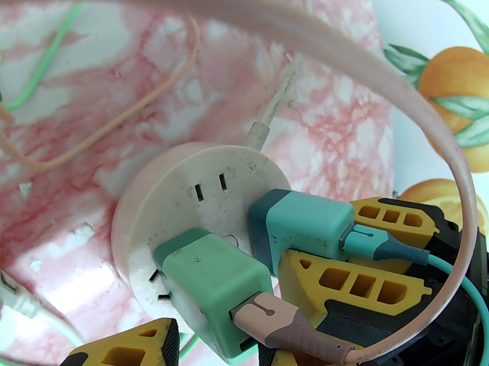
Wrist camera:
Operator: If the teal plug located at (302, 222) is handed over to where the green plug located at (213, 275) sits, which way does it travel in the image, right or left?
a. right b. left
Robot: b. left
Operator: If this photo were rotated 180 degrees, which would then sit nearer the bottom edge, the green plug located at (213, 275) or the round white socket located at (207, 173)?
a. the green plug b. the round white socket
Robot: b. the round white socket
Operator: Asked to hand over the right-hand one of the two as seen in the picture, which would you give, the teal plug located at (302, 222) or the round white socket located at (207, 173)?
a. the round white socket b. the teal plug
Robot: b. the teal plug
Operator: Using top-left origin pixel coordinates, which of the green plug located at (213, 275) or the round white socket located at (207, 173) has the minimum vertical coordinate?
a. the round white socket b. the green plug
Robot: a. the round white socket
